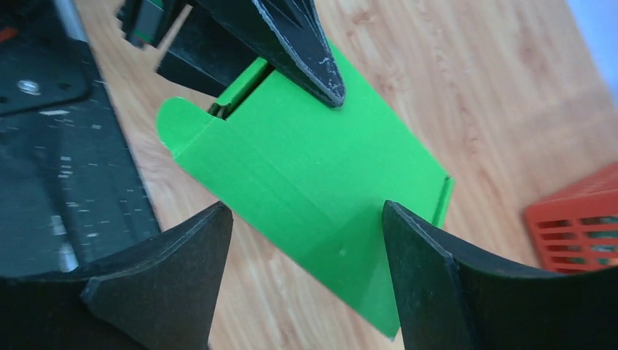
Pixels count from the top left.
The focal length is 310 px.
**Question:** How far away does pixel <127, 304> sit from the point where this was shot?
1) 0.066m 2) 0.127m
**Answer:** 1)

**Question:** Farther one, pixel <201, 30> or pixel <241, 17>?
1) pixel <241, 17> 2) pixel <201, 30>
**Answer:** 2)

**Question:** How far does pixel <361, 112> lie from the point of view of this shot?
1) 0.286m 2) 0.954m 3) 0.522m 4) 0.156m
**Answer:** 4)

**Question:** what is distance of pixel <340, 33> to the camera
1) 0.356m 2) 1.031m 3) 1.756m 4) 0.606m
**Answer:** 1)

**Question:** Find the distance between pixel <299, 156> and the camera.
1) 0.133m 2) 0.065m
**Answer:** 1)

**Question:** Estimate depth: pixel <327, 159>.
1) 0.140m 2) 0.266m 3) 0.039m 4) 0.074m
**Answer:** 1)

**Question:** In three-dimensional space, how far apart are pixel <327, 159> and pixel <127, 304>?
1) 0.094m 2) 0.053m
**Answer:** 1)

